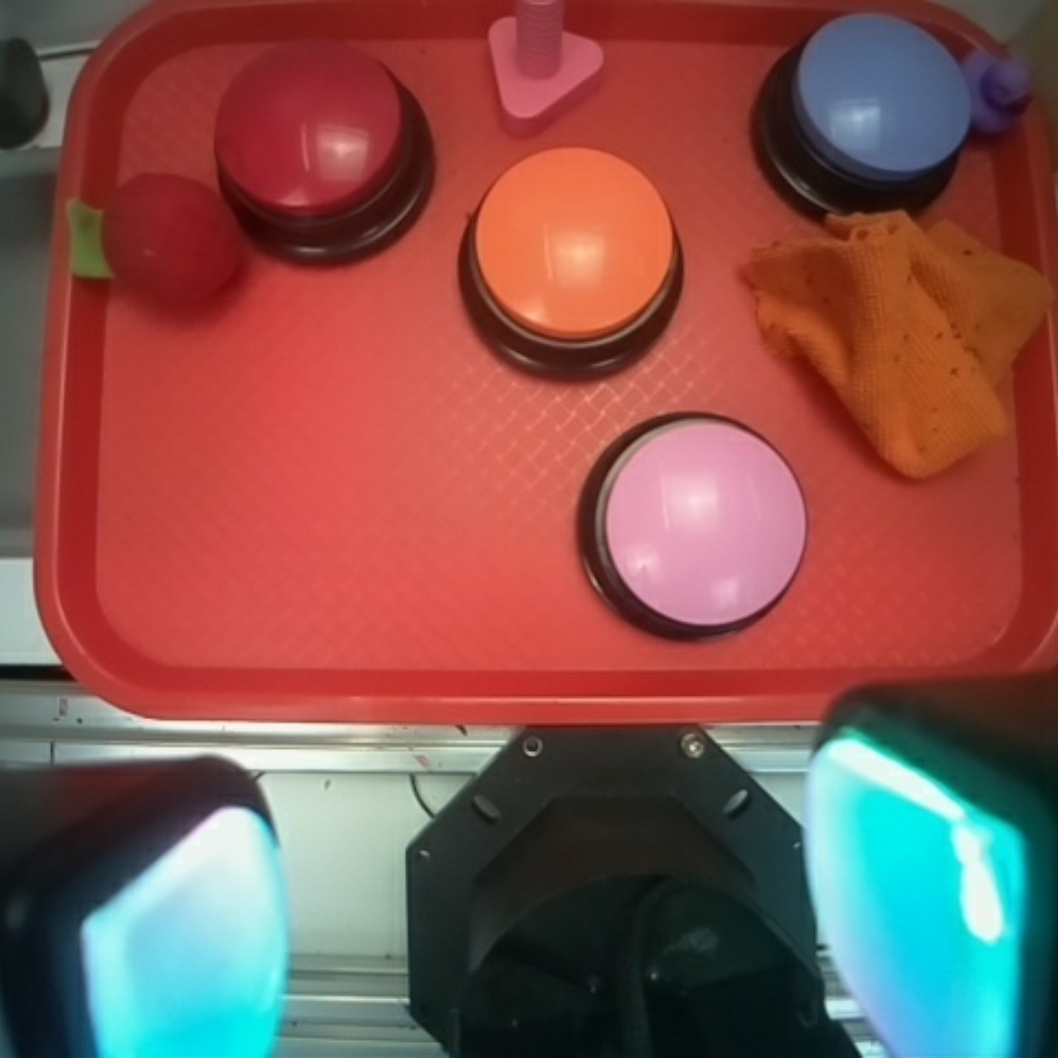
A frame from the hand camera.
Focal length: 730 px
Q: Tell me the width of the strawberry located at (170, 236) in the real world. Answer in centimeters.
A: Around 4.5cm
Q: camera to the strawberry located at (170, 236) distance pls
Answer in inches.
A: Around 9.9in
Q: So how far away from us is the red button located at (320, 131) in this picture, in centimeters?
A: Around 25.8cm
